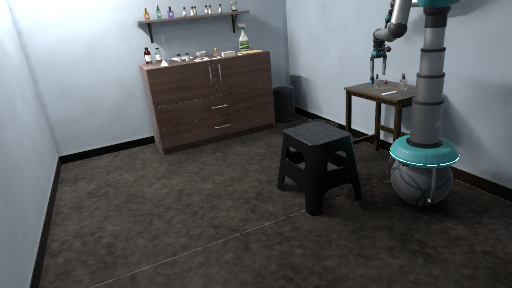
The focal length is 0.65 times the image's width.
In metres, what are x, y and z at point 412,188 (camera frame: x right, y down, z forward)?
(0.897, 0.255, 1.937)

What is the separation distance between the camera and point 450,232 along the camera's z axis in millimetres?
1818

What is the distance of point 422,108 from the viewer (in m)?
1.84

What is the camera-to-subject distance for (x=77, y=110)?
317.5cm

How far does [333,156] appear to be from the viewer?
7.723 ft

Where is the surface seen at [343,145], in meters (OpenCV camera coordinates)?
(0.536, 0.009, 2.070)

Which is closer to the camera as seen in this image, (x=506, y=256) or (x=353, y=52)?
(x=506, y=256)

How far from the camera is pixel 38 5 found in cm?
281.7

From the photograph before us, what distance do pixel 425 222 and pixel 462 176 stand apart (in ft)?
1.97

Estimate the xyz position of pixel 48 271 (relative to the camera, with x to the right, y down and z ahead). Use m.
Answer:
(-1.119, 0.687, 1.822)

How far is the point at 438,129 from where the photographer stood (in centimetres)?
187.6

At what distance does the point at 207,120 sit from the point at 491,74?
7.397 feet

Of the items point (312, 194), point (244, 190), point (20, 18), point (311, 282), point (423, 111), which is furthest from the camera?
point (20, 18)

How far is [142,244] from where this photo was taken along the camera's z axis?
196.7cm

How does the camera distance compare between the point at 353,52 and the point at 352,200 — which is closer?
the point at 352,200

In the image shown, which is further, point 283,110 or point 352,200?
point 283,110

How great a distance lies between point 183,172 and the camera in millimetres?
2831

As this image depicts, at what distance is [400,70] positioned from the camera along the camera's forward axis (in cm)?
254.2

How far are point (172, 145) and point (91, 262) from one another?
1.48m

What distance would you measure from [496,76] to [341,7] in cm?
144.8

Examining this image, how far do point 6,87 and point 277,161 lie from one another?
1.96m

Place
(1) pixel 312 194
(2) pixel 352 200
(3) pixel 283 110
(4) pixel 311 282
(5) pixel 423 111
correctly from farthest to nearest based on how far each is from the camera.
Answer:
(3) pixel 283 110 > (2) pixel 352 200 > (1) pixel 312 194 > (5) pixel 423 111 > (4) pixel 311 282

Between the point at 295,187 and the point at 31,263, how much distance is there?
161.8 cm
